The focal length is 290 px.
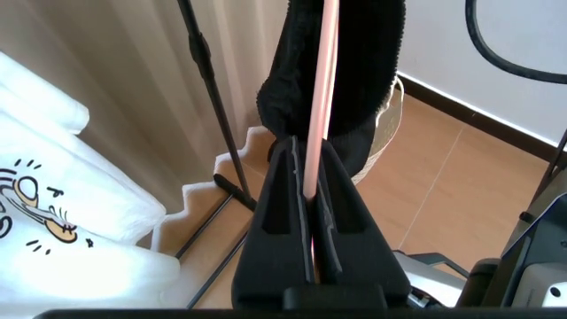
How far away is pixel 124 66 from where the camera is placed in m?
0.659

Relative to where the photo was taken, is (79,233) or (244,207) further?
(244,207)

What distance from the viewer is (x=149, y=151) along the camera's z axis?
3.011 feet

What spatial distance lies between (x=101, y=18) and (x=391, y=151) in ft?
3.857

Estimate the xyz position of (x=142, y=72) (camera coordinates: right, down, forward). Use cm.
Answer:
(-34.4, -21.0, 69.3)

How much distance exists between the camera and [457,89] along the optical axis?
1290 mm

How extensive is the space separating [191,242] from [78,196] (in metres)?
0.617

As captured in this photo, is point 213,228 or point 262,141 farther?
point 262,141

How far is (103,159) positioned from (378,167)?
3.478ft

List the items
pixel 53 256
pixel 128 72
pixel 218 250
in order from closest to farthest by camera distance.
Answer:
pixel 53 256 → pixel 128 72 → pixel 218 250

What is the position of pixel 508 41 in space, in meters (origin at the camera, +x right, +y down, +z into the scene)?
(0.808, -0.422, 1.035)

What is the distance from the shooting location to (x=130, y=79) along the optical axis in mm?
699

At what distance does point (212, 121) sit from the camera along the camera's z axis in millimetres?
1099

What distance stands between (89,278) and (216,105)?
0.394m

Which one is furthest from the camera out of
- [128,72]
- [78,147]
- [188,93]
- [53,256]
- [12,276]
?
[188,93]

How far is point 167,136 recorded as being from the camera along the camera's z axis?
3.051 ft

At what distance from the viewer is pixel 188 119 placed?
960 millimetres

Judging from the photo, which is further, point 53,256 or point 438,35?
point 438,35

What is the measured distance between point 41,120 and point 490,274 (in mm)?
696

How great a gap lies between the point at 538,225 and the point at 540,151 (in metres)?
1.262

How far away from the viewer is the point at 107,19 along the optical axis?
56.0 cm

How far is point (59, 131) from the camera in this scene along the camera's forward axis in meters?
0.506

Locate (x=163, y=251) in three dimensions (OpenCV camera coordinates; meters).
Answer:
(-0.474, 0.364, 1.122)
